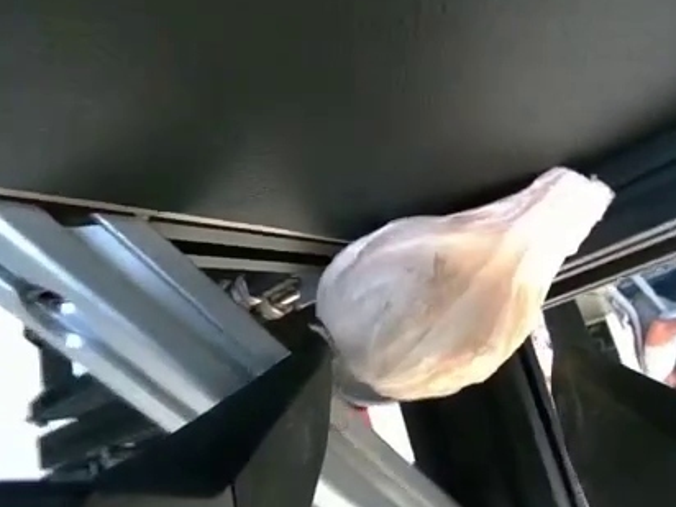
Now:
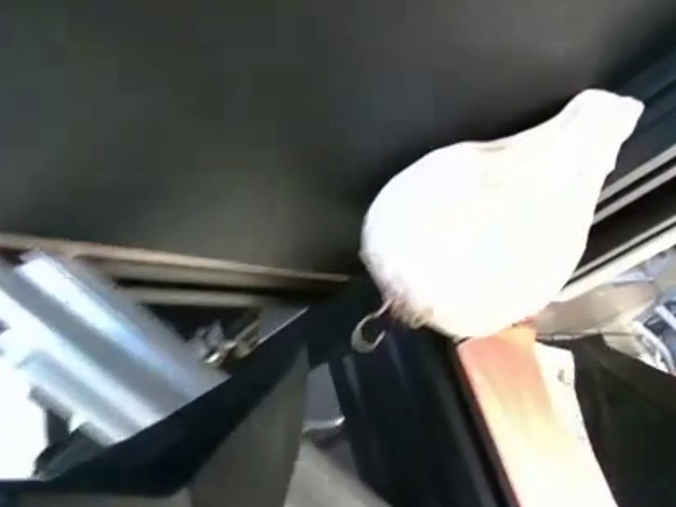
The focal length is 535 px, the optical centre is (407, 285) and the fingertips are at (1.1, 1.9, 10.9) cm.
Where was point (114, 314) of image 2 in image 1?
[173, 285]
